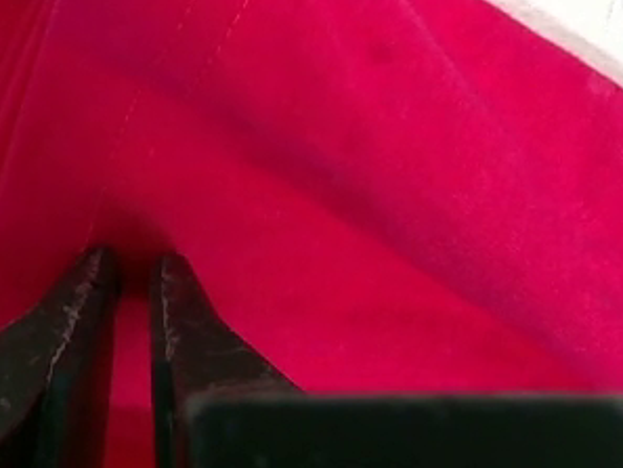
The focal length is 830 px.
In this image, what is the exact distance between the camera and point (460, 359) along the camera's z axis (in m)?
0.18

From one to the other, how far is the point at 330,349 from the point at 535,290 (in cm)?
4.1

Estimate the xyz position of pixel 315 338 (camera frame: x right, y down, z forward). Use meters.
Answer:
(0.000, 0.020, 0.164)

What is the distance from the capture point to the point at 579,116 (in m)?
0.16

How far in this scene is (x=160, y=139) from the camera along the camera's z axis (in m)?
0.14

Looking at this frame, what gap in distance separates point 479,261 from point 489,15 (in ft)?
0.15

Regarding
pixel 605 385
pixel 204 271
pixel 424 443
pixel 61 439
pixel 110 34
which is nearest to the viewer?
pixel 424 443

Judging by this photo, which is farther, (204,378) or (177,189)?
(177,189)

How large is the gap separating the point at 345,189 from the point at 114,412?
0.206 feet

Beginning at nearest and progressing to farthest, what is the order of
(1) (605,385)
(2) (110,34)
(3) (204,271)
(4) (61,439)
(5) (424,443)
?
(5) (424,443) < (4) (61,439) < (2) (110,34) < (3) (204,271) < (1) (605,385)

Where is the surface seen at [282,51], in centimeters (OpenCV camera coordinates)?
(-0.5, -3.0, 13.5)

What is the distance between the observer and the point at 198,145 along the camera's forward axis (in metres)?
0.14

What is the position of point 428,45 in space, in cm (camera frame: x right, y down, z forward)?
(2.0, -3.2, 14.4)

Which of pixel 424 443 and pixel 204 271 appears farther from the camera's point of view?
pixel 204 271

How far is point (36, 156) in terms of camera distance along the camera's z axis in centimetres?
13.4

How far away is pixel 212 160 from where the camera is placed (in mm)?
143

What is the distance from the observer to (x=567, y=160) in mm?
161

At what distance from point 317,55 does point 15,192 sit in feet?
0.18

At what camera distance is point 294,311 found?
160 mm

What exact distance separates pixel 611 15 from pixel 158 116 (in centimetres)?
8.2

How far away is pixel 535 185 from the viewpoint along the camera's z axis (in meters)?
0.16

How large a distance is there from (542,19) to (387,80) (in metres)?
0.03

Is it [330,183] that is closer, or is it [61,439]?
[61,439]
